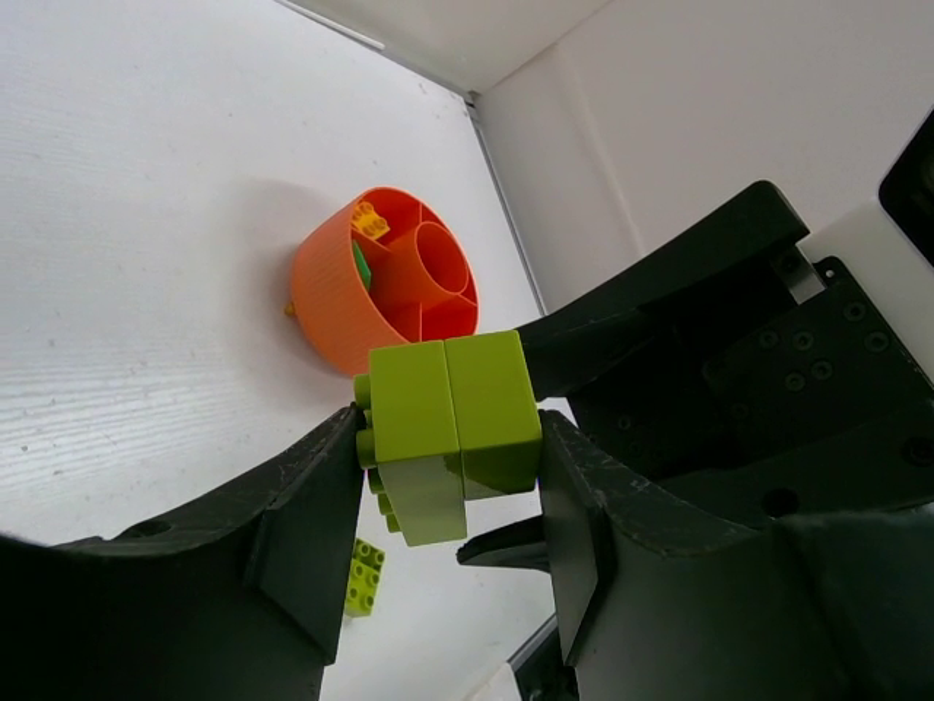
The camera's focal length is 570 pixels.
**Question:** Before I do anything, I need to know how wide the green brick at pixel (491, 386) is. [cm] Round it.
**Answer:** 2 cm.

**Question:** How much length does the green brick at pixel (491, 386) have (cm)? Round it.
**Answer:** 4 cm.

